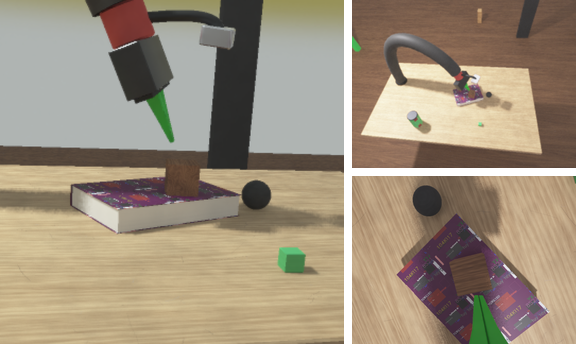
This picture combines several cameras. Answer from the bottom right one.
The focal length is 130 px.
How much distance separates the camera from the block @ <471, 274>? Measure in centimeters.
About 15.2 cm.

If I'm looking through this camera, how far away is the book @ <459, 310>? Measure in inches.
About 7.9 in.

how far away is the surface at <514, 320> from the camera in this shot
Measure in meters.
About 0.195 m.

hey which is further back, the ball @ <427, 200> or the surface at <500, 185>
The surface at <500, 185>.

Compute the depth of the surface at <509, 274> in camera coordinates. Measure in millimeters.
About 190 mm.

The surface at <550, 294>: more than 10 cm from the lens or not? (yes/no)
Yes.

